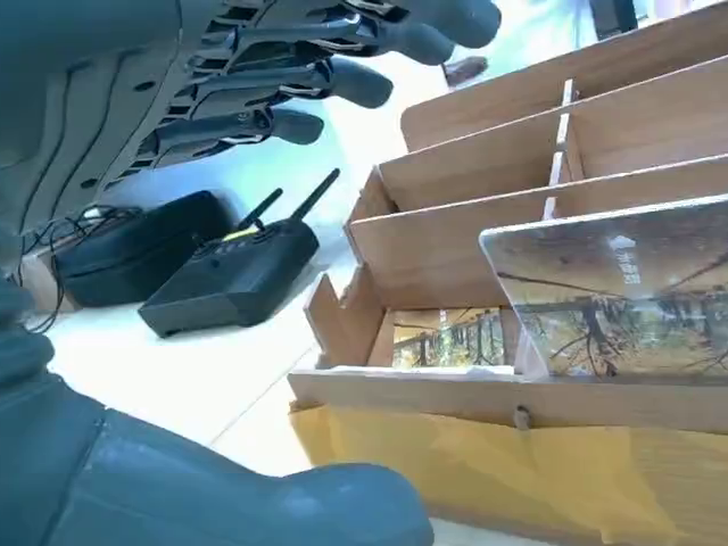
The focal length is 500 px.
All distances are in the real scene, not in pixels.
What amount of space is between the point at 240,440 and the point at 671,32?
0.295 m

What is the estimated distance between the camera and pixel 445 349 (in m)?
0.218

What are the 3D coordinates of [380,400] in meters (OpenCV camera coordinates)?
(0.006, 0.045, 0.175)

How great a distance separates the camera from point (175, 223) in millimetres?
760

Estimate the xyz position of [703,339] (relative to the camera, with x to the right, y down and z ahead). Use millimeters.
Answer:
(73, 14, 104)

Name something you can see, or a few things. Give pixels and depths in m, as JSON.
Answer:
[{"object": "picture card", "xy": [647, 286], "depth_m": 0.098}, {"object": "black radio", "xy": [234, 274], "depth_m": 0.478}, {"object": "box", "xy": [633, 126], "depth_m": 0.199}]

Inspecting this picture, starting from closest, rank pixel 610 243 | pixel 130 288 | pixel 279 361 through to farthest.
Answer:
pixel 610 243 < pixel 279 361 < pixel 130 288

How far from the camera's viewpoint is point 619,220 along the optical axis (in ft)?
0.289

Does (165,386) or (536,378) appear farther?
(165,386)

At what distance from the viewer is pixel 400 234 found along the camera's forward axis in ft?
0.741

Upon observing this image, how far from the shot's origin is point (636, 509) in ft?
0.453

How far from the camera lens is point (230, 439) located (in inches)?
11.72

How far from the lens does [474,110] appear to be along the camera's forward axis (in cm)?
25.5

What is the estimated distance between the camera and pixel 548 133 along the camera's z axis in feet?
0.703

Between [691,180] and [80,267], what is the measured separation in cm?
81.5

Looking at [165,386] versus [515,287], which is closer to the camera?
[515,287]

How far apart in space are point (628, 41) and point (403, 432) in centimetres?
18.8

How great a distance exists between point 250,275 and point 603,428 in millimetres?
374
